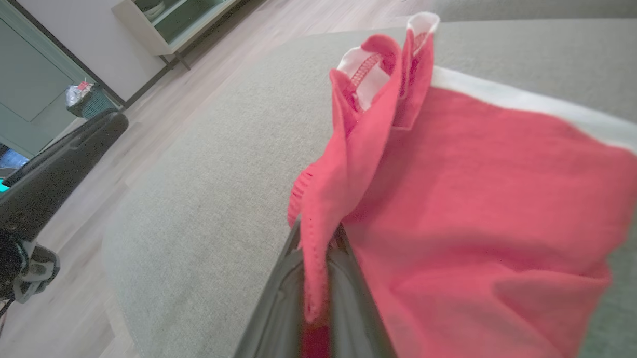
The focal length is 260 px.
How much distance separates the camera from pixel [174, 232] (feet)? Digits only. -> 0.9
Is pixel [268, 250] nearer than 0.5 ft to the camera or not? Answer yes or no. -> no
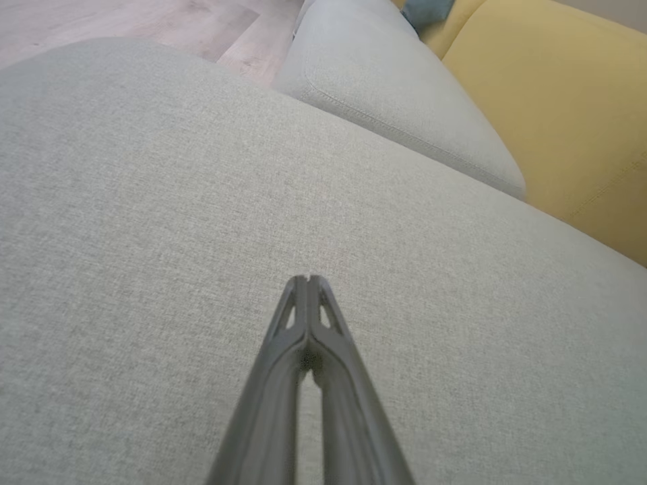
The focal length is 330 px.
How much distance separates the camera from pixel [213, 106] (feet)? Digits only. -> 1.0
Is pixel [420, 120] nearer than 1 ft to the camera or not? Answer yes or no. -> no
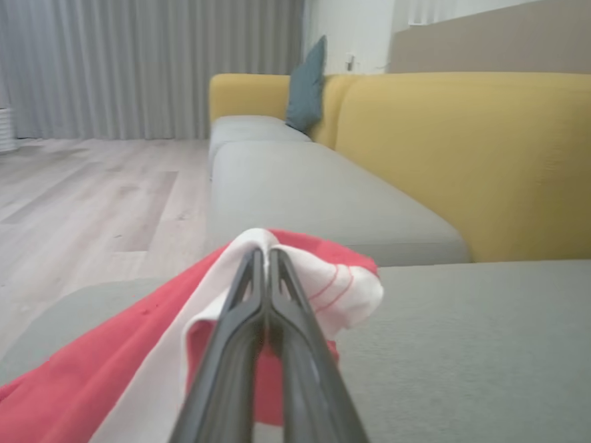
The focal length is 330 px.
How much distance separates the camera from pixel [73, 104] (feet)? Digits only. -> 10.5
Is pixel [566, 80] nearer than 5 ft to the camera or not? Answer yes or no. -> yes
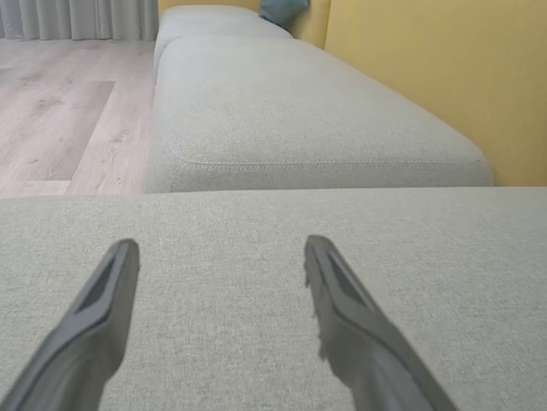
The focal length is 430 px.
How much distance separates the camera from pixel [296, 292] (feet)? Digits only. -> 1.0
Is pixel [453, 73] nearer than 1.3 ft to the camera or not? Answer yes or no. -> no
